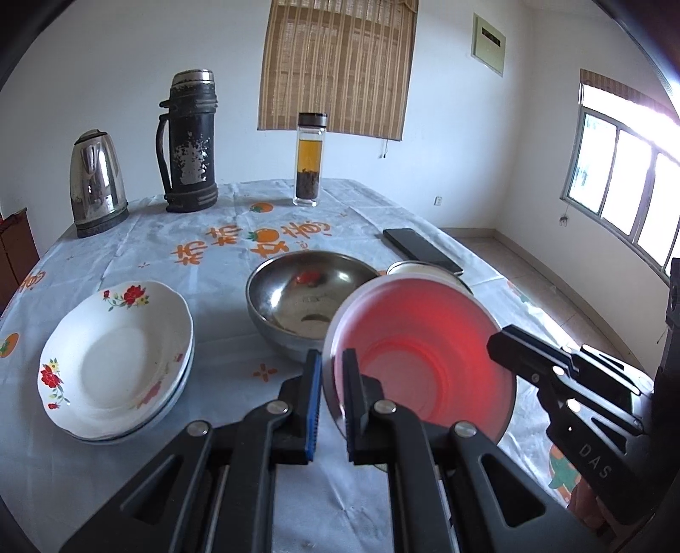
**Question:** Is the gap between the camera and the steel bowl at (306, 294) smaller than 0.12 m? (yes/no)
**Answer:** no

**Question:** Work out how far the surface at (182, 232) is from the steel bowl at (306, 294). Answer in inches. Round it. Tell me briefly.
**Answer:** The surface at (182, 232) and the steel bowl at (306, 294) sit about 13 in from each other.

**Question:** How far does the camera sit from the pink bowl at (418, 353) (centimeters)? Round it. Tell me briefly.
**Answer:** The pink bowl at (418, 353) is at a depth of 17 cm.

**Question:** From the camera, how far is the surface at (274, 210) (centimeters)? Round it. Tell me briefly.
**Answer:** From the lens, the surface at (274, 210) is about 54 cm away.

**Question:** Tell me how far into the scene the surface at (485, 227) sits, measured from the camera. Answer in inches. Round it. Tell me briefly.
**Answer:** The range from the camera to the surface at (485, 227) is 113 in.

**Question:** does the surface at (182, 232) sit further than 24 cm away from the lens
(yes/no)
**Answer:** yes

